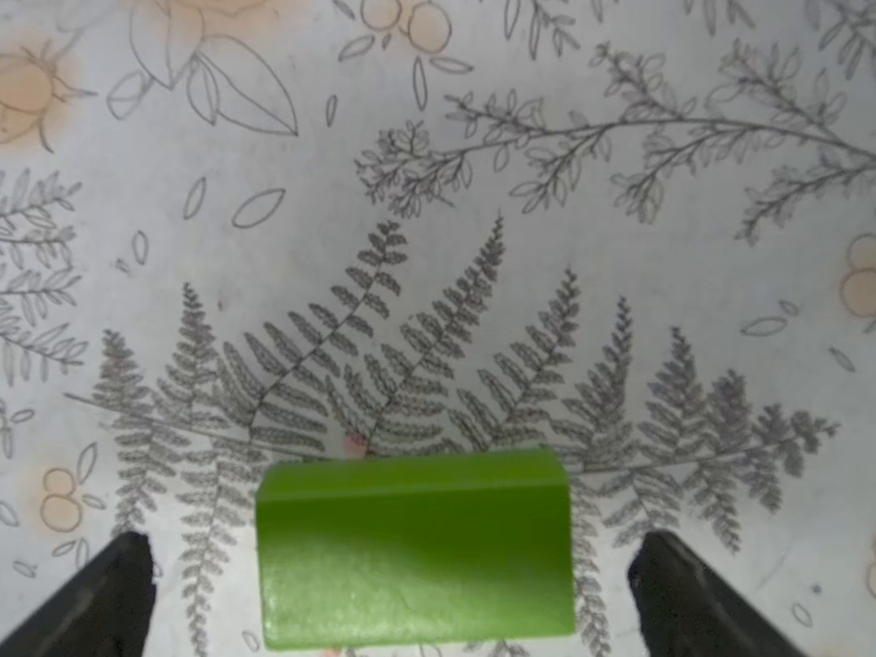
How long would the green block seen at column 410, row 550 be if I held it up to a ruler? Estimated 0.061 m.
